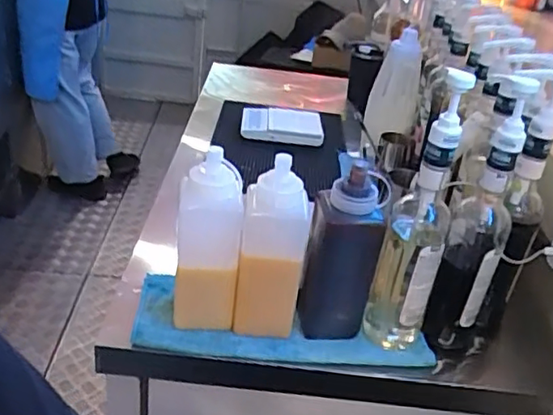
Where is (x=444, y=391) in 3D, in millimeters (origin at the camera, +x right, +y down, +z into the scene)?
(216, 235, 762)

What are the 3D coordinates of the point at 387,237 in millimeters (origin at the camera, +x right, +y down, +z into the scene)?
(139, 38, 747)

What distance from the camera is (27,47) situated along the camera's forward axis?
7.284ft

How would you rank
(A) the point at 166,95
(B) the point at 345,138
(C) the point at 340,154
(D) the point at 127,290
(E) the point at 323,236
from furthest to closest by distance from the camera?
(A) the point at 166,95, (D) the point at 127,290, (B) the point at 345,138, (C) the point at 340,154, (E) the point at 323,236

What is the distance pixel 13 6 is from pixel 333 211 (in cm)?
185.1

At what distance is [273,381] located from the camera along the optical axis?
0.77 m

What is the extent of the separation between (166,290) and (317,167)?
58.6 centimetres

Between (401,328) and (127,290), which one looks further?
(127,290)

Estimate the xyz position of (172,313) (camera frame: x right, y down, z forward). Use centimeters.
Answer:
(-14.1, 14.3, 80.2)

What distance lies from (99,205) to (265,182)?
73.62 inches

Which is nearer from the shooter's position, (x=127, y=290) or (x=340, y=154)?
(x=340, y=154)

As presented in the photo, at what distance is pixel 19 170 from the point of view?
102.34 inches

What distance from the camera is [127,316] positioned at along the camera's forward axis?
202.0cm

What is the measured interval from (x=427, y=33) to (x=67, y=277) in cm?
149.3

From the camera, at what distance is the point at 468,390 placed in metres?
0.76

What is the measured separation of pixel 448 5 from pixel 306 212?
596 mm

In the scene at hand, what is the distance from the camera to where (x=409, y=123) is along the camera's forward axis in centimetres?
123.5

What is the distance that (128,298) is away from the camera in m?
2.01

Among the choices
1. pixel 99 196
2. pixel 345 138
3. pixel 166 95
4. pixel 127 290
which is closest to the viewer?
pixel 345 138

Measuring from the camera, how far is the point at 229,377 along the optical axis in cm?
76.1

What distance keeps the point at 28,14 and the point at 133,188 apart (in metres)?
0.84

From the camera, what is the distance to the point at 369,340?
0.80 meters

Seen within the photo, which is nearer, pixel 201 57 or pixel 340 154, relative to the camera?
pixel 340 154
